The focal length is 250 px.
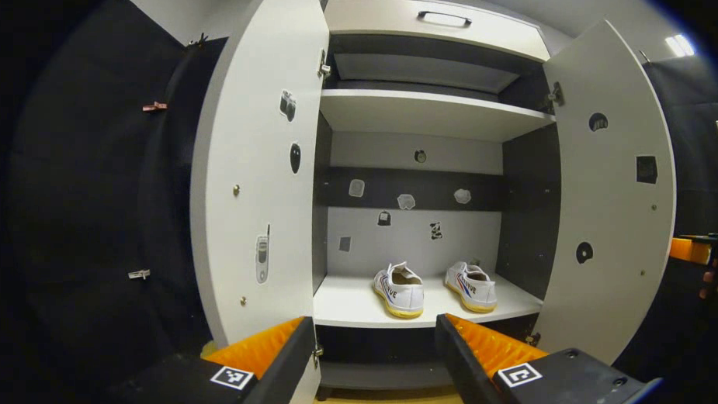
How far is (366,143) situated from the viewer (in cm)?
64.9

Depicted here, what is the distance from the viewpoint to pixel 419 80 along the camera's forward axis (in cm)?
61.0

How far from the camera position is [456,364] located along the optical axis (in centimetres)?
8.9

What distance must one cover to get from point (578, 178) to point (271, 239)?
492 millimetres

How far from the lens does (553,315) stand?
0.318m

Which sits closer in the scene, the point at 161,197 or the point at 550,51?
the point at 550,51

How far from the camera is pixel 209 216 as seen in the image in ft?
0.457

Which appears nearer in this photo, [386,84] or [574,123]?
[574,123]

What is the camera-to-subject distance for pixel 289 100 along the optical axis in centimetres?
25.5

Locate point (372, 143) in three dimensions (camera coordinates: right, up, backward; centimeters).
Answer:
(3.6, 17.7, -64.9)

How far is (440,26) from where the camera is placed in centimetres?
36.9

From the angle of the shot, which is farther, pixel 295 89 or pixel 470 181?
pixel 470 181

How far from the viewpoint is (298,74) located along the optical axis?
27.0cm

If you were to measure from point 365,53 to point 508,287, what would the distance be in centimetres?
72.4

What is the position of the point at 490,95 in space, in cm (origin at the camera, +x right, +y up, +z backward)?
(40.4, 37.7, -62.6)

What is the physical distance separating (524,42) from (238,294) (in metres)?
0.708

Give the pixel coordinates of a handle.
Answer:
[443,18]

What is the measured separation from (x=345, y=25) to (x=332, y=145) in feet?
1.169
